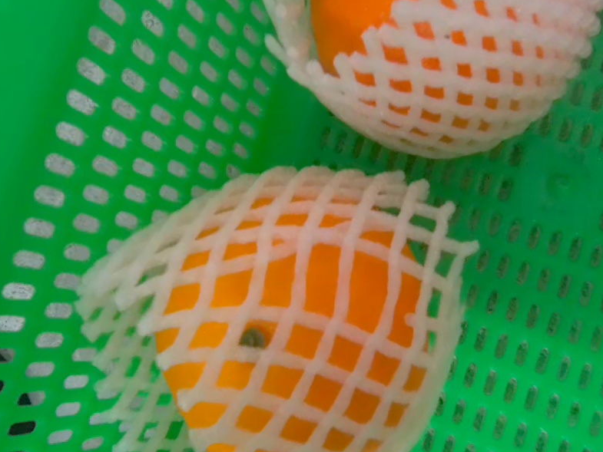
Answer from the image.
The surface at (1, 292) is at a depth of 12.2 centimetres.
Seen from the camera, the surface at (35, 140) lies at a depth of 12.1 centimetres.
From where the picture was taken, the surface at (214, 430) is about 10.9 centimetres away.
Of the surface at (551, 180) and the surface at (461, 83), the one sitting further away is the surface at (551, 180).
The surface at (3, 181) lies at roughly 11.8 centimetres from the camera.
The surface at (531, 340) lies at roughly 15.7 centimetres from the camera.
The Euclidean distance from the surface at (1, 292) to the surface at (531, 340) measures 14.5 centimetres.
